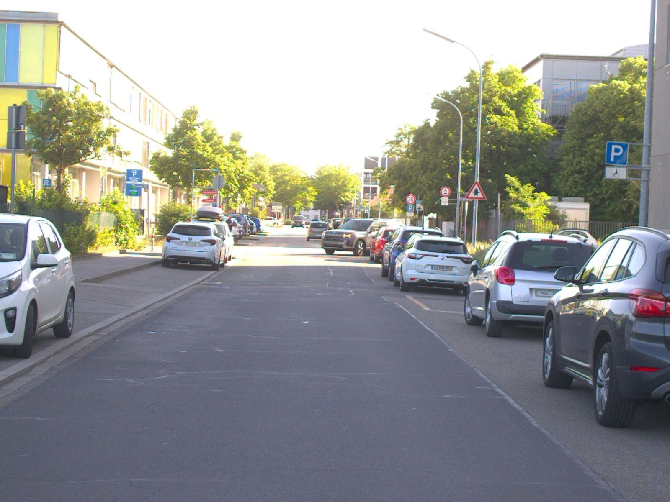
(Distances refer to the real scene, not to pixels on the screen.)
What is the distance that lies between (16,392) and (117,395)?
0.94 meters

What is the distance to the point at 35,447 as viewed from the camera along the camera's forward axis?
9.90 metres

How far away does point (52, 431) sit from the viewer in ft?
34.4

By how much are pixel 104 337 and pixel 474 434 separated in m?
8.52

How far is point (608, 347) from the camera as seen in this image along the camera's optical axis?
11.8 m

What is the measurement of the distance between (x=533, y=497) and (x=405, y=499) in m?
0.78

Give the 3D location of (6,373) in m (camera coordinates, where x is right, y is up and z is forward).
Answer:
(-3.16, -1.17, 13.78)

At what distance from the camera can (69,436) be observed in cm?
1030

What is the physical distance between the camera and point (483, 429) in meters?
11.2

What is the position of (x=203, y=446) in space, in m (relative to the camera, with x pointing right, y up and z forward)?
(-0.91, -1.34, 9.92)

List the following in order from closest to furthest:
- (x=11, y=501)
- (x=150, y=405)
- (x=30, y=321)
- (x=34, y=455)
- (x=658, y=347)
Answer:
1. (x=11, y=501)
2. (x=34, y=455)
3. (x=658, y=347)
4. (x=150, y=405)
5. (x=30, y=321)

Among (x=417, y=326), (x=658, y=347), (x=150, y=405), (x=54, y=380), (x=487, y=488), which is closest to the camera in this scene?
(x=487, y=488)

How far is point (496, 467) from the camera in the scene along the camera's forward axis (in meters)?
9.56

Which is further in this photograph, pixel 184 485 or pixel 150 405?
pixel 150 405

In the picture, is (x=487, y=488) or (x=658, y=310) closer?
(x=487, y=488)

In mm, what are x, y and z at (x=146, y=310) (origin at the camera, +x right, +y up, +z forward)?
(-3123, -977, 23751)

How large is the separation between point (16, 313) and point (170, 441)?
4.99m

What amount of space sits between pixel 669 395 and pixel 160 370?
588 centimetres

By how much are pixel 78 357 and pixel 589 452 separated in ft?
23.7

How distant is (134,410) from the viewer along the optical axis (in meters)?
11.8

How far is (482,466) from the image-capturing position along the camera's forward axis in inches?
374

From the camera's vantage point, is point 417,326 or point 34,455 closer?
point 34,455

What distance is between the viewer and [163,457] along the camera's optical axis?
943 centimetres
